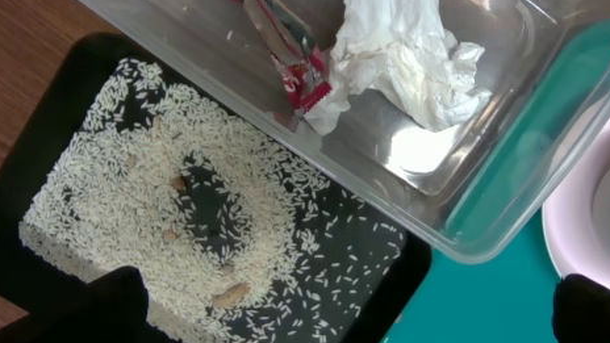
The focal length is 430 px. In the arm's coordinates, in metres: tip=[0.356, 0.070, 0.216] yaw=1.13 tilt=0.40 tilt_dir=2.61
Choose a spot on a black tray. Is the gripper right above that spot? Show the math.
Black tray: pixel (1, 264)
Going straight down, the gripper lands at: (339, 170)
Offset right in the image ≈ -0.236 m
Offset up in the image ≈ -0.068 m
Image right, in the arm's axes = (cos(yaw), sin(yaw)) = (cos(1.13), sin(1.13)) = (0.427, 0.904)
Image up, in the arm's axes = (-sin(yaw), cos(yaw)) = (-0.904, 0.427)
Move = offset right · image right + offset up · image up = -0.236 · (0.427, 0.904) + (-0.068) · (-0.904, 0.427) = (-0.039, -0.242) m
Goal = tip + move = (0.356, 0.070) + (-0.039, -0.242) = (0.317, -0.172) m
Distance to move = √((-0.039)² + (-0.242)²) = 0.245 m
Lined up (within 0.02 m)? 0.245 ≥ 0.02, so no
